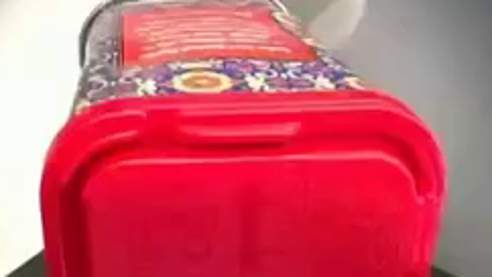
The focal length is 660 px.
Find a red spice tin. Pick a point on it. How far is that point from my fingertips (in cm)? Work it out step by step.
Where the fingertips would meet: at (228, 272), depth: about 10.9 cm
Red spice tin: at (242, 182), depth: about 7.2 cm
Ahead = object depth - fingertip depth = 7.2 - 10.9 = -3.7 cm
Right of the fingertips: about -0.2 cm
Down from the fingertips: about -1.6 cm
Total distance = sqrt(ahead^2 + right^2 + down^2) = sqrt((-3.7)^2 + (-0.2)^2 + (-1.6)^2) = 4.0 cm
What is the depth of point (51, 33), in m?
0.323
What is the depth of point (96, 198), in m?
0.073
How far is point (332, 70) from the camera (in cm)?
8.8
